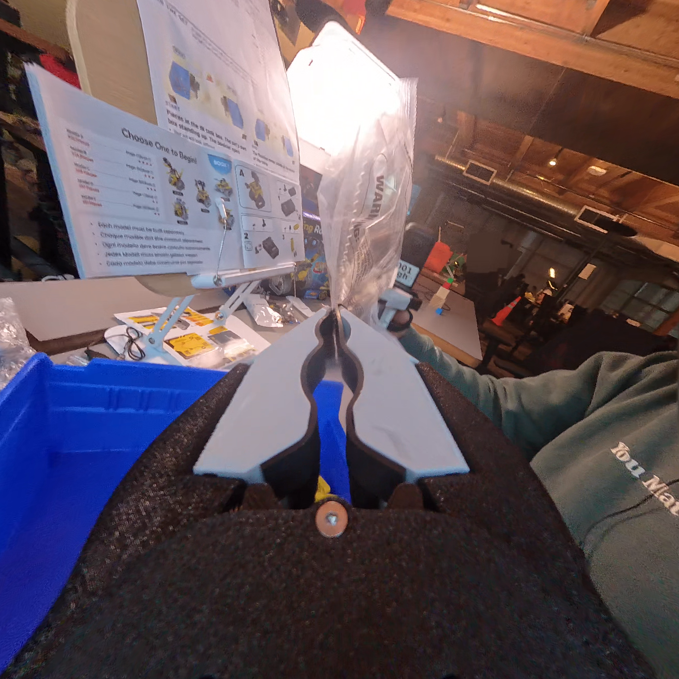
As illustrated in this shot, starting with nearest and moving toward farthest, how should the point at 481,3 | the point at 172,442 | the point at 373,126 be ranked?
the point at 172,442 < the point at 373,126 < the point at 481,3

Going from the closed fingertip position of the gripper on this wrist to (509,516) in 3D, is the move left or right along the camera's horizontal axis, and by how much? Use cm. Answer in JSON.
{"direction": "right", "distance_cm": 3.4}

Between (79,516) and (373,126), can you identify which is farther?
(79,516)

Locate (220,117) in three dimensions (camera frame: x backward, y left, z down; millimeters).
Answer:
(-317, 133, -246)

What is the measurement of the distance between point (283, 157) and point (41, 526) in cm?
50.4

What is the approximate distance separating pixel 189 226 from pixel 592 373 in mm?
572

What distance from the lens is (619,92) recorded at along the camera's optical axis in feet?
9.147

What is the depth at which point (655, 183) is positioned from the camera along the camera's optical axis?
14.414ft

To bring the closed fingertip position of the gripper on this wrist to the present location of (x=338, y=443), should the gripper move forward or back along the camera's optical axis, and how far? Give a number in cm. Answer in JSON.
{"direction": "forward", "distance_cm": 18.9}

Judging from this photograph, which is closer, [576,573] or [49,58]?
[576,573]

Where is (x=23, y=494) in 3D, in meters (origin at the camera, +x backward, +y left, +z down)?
(-0.212, 0.235, 0.116)

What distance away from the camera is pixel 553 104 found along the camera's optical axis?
3.017m

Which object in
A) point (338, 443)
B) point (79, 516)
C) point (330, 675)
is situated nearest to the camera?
point (330, 675)

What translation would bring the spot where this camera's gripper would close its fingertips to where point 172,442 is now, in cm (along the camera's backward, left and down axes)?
(8.2, 4.1, 4.0)

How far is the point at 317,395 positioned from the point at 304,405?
271 mm

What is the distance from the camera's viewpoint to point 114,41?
0.215 m

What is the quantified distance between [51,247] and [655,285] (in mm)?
7970

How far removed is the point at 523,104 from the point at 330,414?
4.350 meters

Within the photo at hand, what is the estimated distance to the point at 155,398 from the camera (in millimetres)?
270

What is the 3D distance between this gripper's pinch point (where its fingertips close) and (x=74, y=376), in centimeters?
23.8

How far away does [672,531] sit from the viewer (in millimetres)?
256

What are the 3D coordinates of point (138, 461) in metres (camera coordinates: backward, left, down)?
(-0.067, 0.047, 0.029)

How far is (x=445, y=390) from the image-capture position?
0.086 meters

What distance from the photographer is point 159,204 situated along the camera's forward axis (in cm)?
25.7

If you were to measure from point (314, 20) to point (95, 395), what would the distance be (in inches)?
98.11

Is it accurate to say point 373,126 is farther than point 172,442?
Yes

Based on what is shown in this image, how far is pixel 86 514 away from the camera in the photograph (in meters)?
0.230
